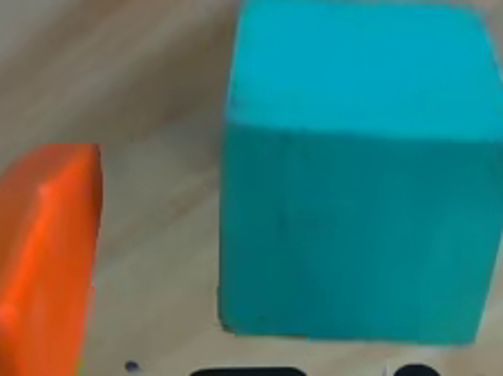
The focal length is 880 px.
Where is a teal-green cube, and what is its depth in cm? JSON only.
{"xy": [374, 128], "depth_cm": 11.8}
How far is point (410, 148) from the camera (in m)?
0.119
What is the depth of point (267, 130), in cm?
11.7
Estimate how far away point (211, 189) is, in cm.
17.4
